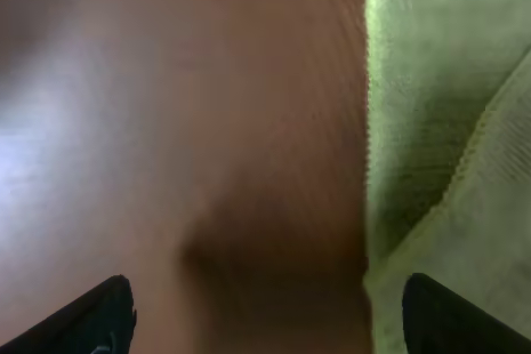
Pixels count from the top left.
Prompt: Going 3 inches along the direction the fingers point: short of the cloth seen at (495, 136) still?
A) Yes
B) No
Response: B)

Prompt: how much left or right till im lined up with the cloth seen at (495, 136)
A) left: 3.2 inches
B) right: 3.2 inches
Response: B)

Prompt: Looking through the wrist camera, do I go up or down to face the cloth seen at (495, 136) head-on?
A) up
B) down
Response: A)

